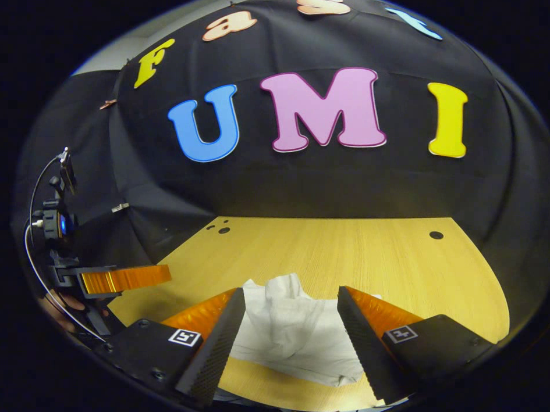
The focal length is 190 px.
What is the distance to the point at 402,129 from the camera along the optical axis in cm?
41.0

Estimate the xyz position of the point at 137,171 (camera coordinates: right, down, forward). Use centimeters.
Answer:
(-65.3, -19.0, 68.9)

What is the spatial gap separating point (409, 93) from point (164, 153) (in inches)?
36.94

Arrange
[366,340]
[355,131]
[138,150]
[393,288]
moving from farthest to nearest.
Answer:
[138,150], [355,131], [393,288], [366,340]

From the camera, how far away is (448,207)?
46.5cm

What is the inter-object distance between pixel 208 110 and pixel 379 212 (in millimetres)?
741

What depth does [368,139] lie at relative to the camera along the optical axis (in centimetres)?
46.9

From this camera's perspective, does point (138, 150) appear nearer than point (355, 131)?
No

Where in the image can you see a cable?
(35, 264)

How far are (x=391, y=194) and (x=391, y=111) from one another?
12.38 inches

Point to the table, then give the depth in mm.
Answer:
(369, 254), 458 mm

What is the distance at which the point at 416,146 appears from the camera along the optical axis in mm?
419

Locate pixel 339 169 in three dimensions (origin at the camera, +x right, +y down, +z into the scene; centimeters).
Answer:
(20.5, -13.6, 56.8)

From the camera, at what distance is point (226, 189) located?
28.72 inches

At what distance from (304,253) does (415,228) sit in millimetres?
404

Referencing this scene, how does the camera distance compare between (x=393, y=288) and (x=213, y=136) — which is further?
(x=213, y=136)

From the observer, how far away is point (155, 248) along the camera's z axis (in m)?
0.77

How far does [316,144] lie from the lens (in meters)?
0.54

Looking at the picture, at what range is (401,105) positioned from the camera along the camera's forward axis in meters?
0.36
